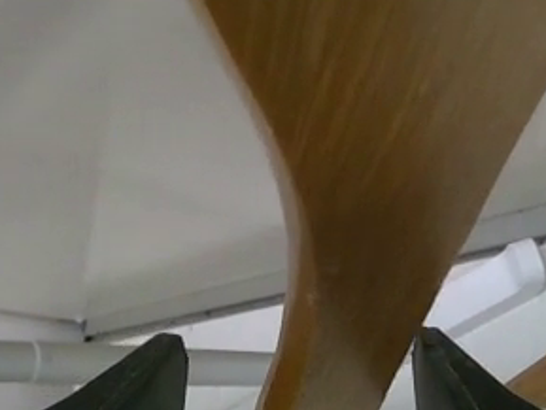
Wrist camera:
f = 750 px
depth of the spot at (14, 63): 0.341 metres.
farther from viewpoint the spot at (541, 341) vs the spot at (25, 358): The spot at (541, 341).
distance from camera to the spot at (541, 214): 0.468 metres.
